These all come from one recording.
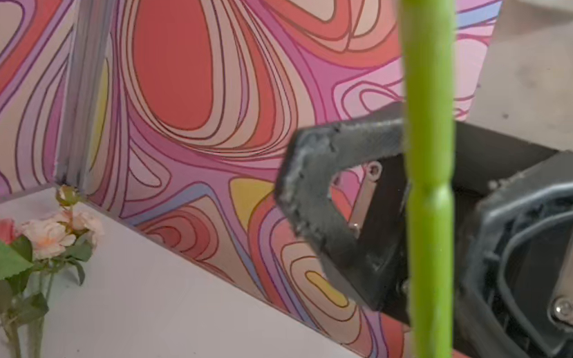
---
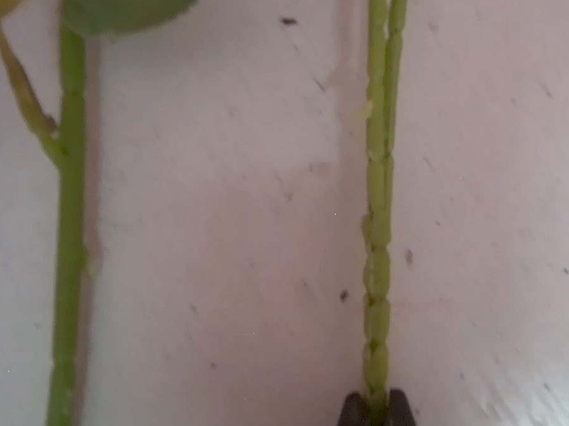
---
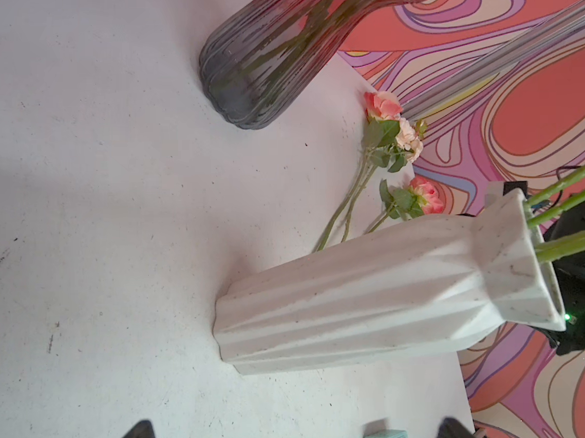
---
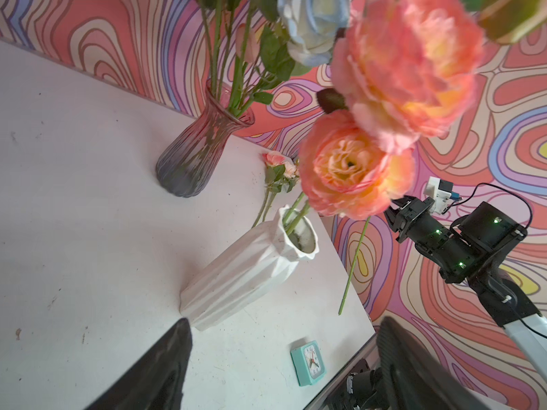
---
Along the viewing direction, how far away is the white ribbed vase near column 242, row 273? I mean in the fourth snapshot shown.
Roughly 28.9 cm from the viewpoint.
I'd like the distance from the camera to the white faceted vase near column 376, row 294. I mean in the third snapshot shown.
19.9 cm, roughly.
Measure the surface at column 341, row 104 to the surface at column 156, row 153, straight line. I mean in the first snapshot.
Approximately 36.9 cm.
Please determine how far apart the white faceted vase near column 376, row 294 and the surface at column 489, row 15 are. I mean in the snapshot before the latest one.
Close to 76.0 cm.
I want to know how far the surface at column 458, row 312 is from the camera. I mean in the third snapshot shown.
Approximately 17.7 cm.
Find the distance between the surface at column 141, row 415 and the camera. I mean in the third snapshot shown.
Around 23.1 cm.
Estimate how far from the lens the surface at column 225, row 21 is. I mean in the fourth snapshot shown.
The depth is 29.6 cm.
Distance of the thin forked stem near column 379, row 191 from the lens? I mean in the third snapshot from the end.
About 9.8 cm.
